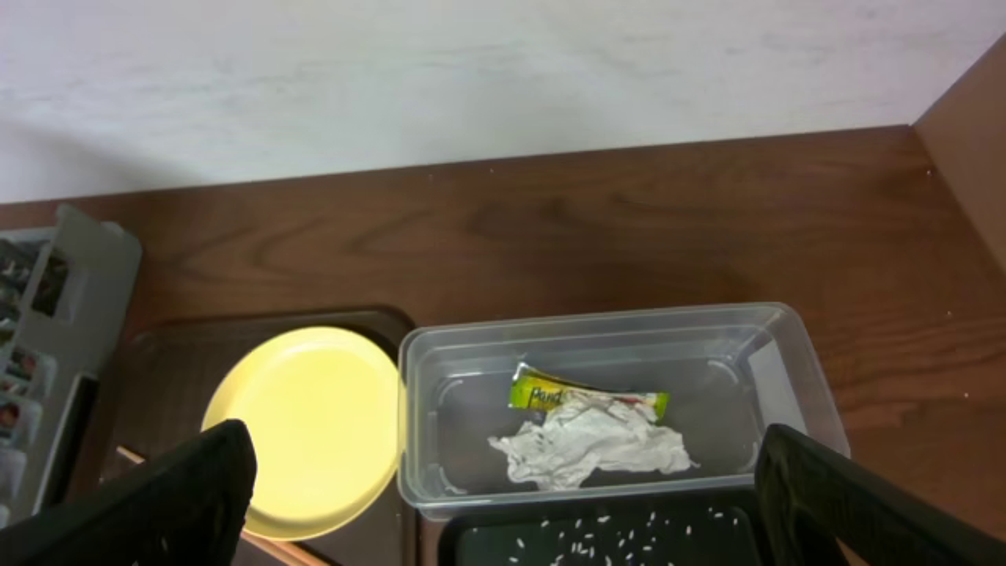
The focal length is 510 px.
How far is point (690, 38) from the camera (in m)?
0.494
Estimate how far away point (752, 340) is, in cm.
44.9
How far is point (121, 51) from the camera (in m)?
0.446
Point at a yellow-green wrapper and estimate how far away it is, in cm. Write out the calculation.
Pixel: (539, 390)
Edges: (512, 385), (669, 397)
Size in pixels = √((669 − 512)² + (397 − 385)²) = 157 px
Actual size ≈ 14.0 cm
Distance = focal length × actual size ÷ size in pixels = 510 × 14.0 ÷ 157 = 45.5 cm
